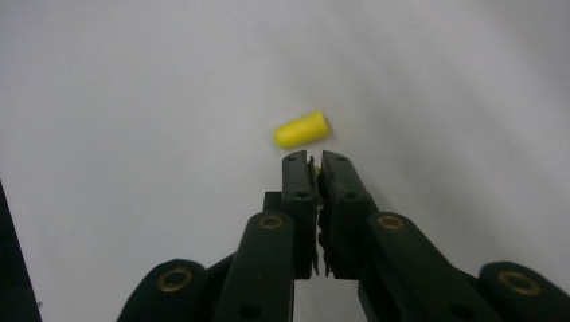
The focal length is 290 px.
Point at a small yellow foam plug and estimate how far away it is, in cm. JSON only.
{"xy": [300, 129], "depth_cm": 13.1}
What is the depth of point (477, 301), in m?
0.048
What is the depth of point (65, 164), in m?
0.150
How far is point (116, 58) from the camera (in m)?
0.162
